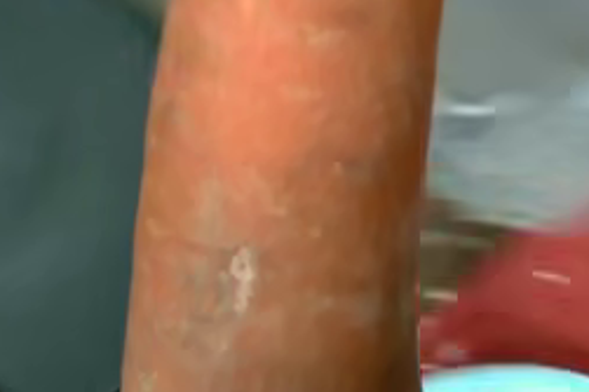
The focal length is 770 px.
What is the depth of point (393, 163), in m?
0.08
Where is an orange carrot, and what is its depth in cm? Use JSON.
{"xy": [282, 139], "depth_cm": 7.4}
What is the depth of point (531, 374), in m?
0.28
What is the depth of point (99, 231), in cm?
30.2
